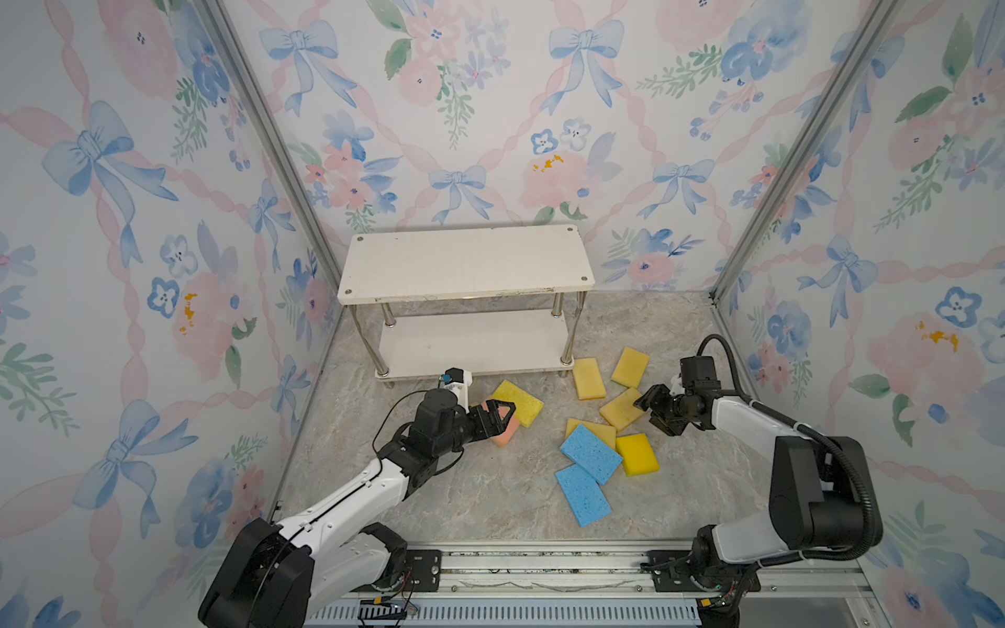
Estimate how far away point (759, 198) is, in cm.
101.3
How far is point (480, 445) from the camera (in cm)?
92.1
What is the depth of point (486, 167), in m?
0.956
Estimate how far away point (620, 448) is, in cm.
89.9
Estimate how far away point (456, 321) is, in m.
1.065
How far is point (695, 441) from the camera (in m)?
0.933
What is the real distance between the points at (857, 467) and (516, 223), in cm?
86.4
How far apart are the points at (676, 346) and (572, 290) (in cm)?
50.9
